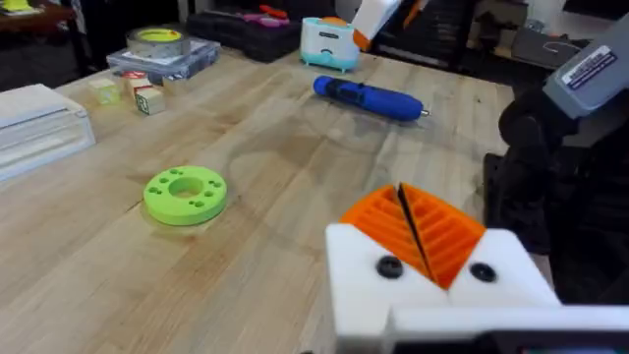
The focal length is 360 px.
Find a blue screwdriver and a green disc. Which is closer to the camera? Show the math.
Blue screwdriver: at (396, 104), depth ≈ 62.4 cm
Green disc: at (187, 191), depth ≈ 42.3 cm
Compare the depths: 42.3 < 62.4
Closer: green disc
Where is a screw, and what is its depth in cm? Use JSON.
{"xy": [389, 268], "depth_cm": 11.3}
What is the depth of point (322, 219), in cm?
41.5
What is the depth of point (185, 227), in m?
0.381
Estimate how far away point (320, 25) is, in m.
0.756
